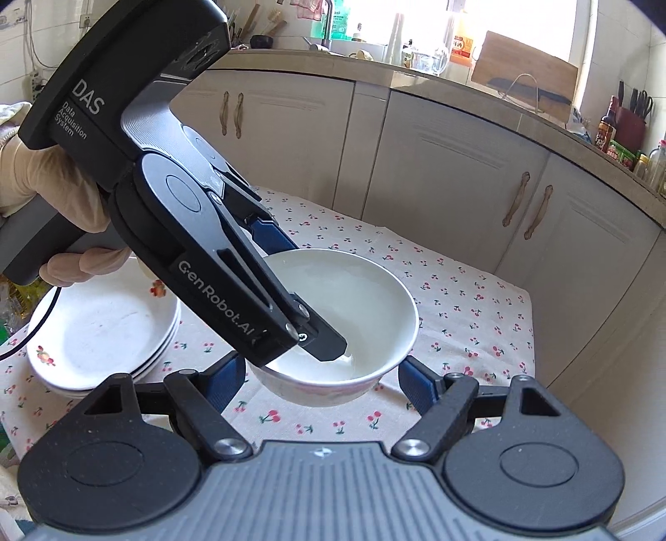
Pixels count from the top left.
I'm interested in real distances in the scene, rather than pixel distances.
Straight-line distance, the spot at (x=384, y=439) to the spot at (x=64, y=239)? 0.270 m
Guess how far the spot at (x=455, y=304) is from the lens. 0.397 m
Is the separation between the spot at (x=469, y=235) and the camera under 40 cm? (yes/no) no
